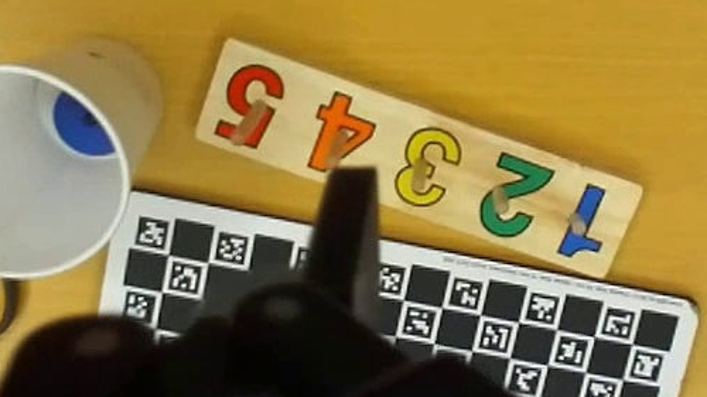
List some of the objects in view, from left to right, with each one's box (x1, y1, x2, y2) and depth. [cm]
blue round object: [52, 93, 115, 157]; 49.2 cm
wooden number puzzle: [197, 40, 642, 278]; 49.6 cm

